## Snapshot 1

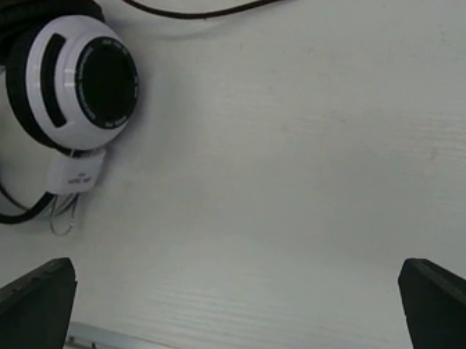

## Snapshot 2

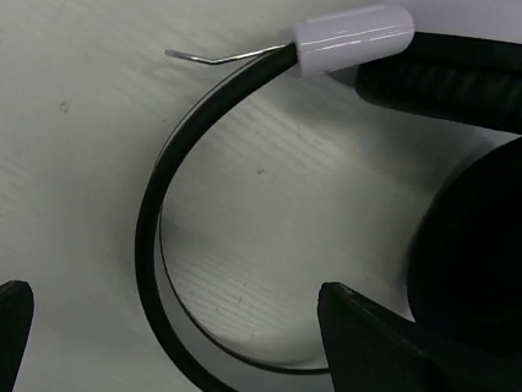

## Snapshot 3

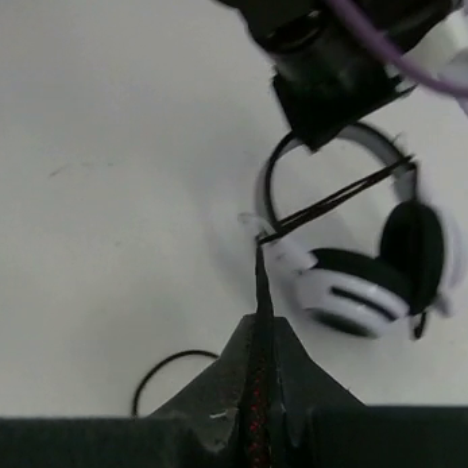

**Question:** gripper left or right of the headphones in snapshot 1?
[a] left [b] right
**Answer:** [b]

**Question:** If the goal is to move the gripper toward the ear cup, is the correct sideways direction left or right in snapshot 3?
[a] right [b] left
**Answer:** [a]

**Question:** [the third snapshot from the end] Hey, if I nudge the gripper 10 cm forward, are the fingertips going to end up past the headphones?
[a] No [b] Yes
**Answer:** [a]

